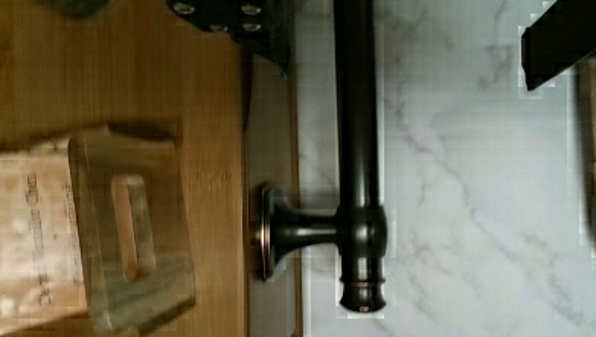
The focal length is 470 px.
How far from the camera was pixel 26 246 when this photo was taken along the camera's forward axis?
0.179m

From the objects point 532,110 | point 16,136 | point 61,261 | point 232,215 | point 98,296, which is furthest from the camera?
point 532,110

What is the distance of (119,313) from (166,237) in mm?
42

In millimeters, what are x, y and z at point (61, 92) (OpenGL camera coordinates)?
(-110, 36, -224)

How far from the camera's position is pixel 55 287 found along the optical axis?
18.3 centimetres

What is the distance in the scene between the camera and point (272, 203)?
236 mm

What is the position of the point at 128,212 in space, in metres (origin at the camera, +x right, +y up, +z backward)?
(-0.061, -0.016, -0.172)

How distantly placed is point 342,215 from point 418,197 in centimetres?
9.3

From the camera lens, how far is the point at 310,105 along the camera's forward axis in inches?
12.94

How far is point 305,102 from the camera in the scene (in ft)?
1.080

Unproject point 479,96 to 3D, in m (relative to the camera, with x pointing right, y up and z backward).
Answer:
(0.119, 0.047, -0.306)

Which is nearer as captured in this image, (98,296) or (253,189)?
(98,296)

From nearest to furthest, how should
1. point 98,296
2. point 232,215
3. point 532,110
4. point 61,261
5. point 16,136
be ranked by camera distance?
point 98,296 → point 61,261 → point 232,215 → point 16,136 → point 532,110

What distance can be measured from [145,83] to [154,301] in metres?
0.097

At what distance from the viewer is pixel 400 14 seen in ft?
1.041

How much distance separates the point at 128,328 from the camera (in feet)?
0.529

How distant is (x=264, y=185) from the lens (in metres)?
0.241

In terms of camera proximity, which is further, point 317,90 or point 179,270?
point 317,90

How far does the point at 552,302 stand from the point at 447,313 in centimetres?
6.5

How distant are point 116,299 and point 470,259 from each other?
22.9cm

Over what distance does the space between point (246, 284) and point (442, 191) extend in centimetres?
16.0

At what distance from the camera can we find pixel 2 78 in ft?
0.756

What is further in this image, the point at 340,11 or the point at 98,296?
the point at 340,11
